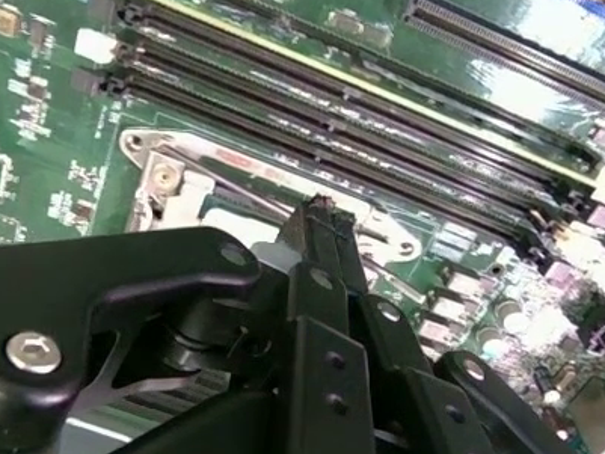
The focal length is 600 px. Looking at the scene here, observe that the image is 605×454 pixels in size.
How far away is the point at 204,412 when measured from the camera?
0.259ft

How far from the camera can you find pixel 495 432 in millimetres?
106

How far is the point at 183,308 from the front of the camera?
104 millimetres

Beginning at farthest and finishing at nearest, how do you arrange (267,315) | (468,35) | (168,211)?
1. (168,211)
2. (468,35)
3. (267,315)

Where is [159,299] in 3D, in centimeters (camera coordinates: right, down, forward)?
(-2.3, 1.2, 9.6)

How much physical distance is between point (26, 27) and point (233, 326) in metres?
0.12

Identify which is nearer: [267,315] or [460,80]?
[267,315]

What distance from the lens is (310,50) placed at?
0.557ft

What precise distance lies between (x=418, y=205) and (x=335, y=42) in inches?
2.18

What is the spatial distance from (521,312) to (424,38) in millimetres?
96

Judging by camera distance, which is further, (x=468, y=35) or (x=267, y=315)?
(x=468, y=35)

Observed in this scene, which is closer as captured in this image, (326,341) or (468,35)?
(326,341)

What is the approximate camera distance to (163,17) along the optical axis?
16.5cm

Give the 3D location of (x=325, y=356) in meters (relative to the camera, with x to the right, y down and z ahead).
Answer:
(0.003, 0.020, 0.091)

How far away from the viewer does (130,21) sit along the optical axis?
15.6cm

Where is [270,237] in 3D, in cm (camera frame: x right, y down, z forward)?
(-1.0, 0.4, 19.1)

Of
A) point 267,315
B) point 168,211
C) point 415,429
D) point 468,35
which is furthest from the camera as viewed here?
point 168,211

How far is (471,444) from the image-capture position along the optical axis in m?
0.09

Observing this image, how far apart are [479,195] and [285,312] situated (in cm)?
10.3

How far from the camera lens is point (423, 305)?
0.691 feet

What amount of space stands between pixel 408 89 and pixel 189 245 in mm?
94

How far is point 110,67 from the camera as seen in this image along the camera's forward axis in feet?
0.54

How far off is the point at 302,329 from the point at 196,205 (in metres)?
0.10
